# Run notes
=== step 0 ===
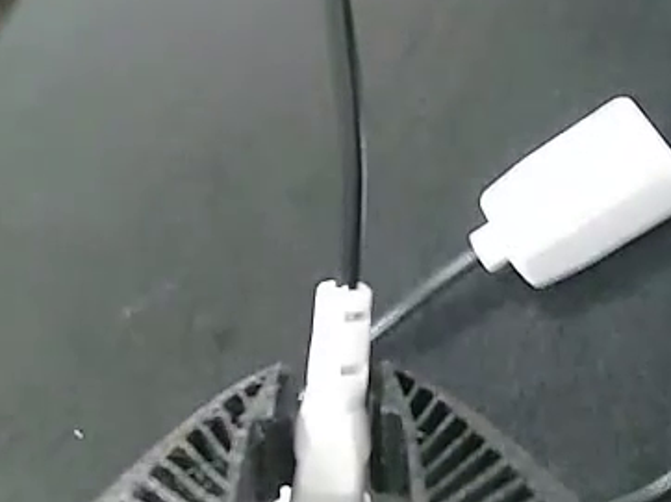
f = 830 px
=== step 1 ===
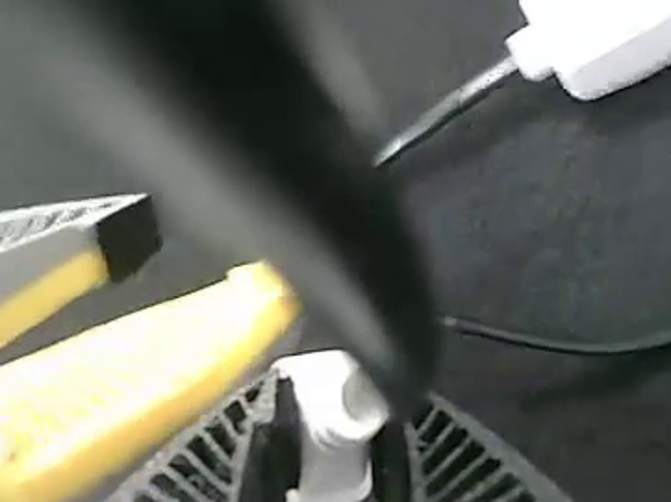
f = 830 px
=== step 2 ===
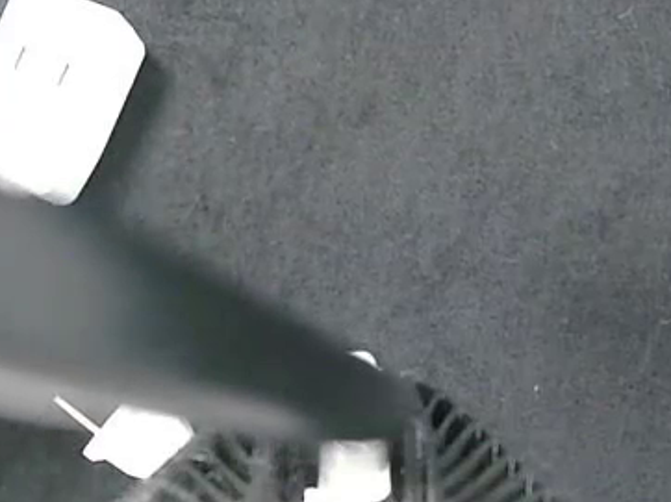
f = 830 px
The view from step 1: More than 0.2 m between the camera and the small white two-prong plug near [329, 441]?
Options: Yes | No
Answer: No
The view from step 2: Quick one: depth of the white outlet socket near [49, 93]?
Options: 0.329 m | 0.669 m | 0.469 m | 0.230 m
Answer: 0.230 m
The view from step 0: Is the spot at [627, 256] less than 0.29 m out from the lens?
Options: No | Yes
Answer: Yes
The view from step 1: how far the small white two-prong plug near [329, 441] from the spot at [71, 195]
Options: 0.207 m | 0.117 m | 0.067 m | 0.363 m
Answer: 0.207 m
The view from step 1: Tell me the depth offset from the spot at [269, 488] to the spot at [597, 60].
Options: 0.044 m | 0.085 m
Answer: 0.085 m
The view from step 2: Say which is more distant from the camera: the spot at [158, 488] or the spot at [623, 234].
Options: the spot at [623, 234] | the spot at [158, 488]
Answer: the spot at [623, 234]
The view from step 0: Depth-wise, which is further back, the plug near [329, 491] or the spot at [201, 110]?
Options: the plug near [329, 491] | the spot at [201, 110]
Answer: the spot at [201, 110]
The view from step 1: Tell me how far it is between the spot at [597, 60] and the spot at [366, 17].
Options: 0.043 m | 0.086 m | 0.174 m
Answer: 0.086 m
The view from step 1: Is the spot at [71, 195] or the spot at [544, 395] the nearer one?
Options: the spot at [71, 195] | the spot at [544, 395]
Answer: the spot at [544, 395]
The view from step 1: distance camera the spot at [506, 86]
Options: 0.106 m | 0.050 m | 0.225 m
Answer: 0.225 m
